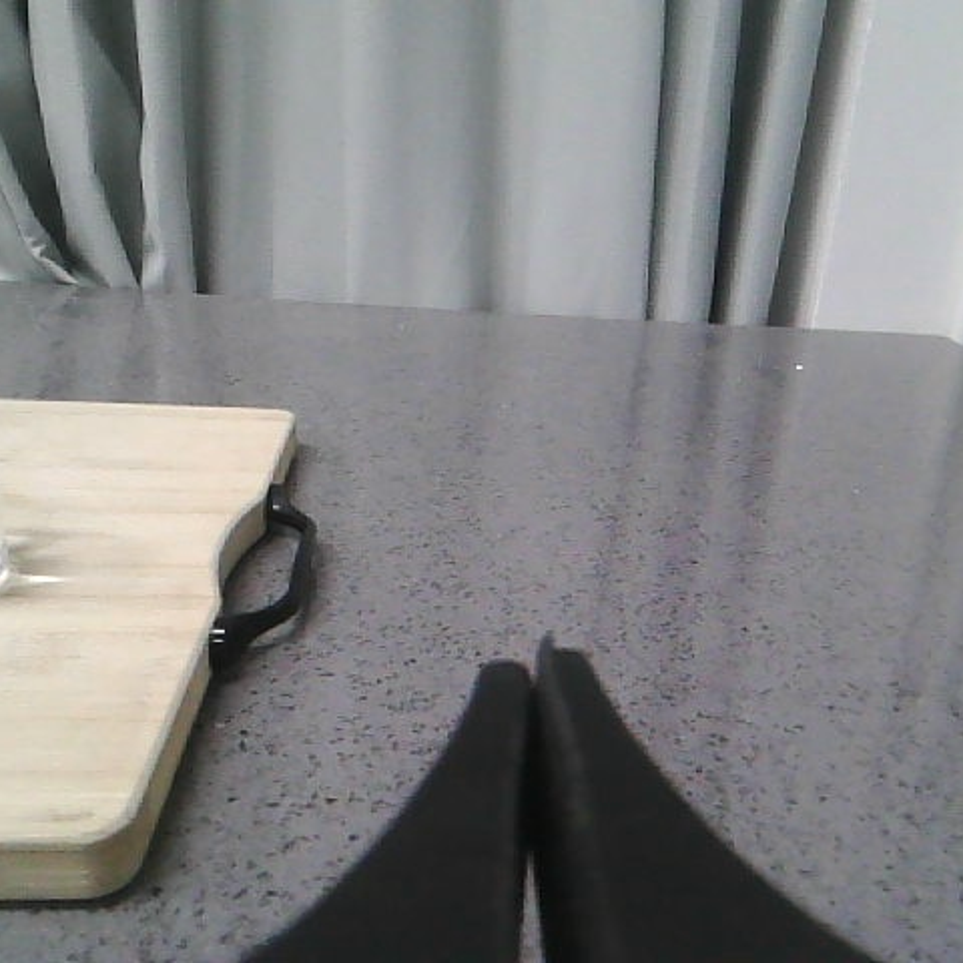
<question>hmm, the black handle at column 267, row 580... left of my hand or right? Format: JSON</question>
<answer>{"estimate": "left"}</answer>
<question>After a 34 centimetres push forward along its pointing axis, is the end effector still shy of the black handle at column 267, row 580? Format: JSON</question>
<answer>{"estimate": false}</answer>
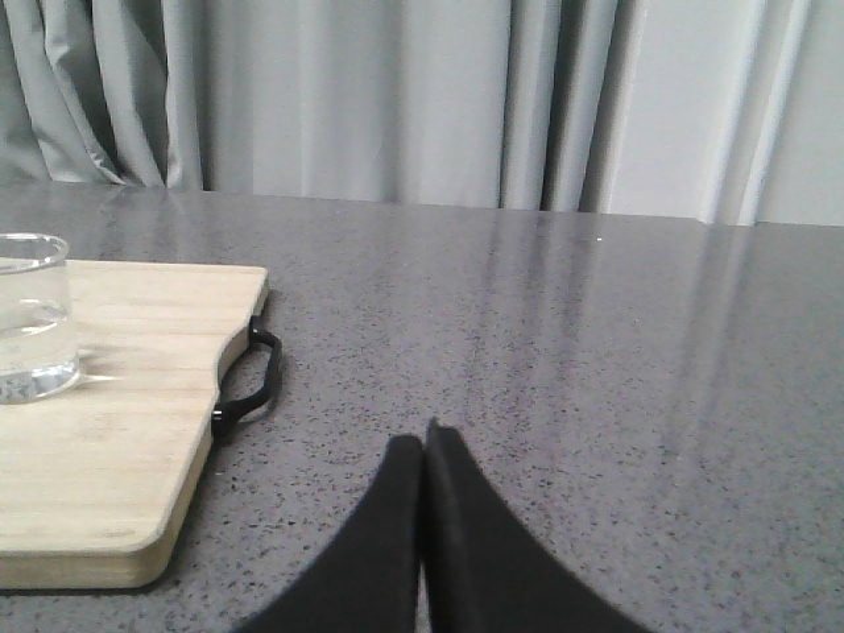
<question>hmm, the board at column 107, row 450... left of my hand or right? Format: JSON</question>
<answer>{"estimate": "left"}</answer>
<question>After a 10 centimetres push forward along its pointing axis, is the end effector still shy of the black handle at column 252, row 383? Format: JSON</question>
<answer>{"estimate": true}</answer>
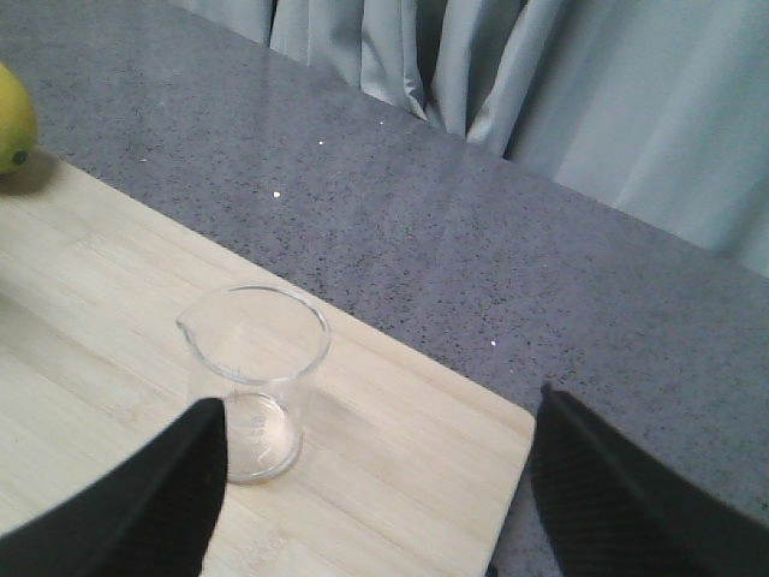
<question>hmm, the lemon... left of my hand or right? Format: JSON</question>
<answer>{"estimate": "left"}</answer>
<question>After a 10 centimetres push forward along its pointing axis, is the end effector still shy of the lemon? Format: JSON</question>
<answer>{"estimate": true}</answer>
